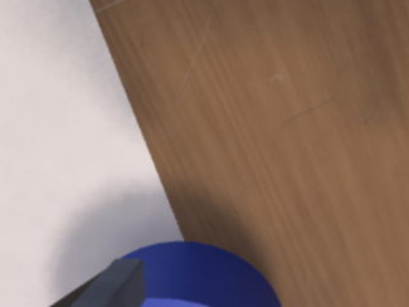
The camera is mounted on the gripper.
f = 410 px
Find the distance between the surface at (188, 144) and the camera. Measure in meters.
0.173 meters
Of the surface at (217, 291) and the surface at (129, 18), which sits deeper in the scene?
The surface at (129, 18)
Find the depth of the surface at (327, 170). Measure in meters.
0.168 meters
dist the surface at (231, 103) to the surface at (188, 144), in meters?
0.024 meters
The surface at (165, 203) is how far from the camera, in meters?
0.178 meters
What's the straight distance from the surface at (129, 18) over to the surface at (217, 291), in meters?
0.107 meters
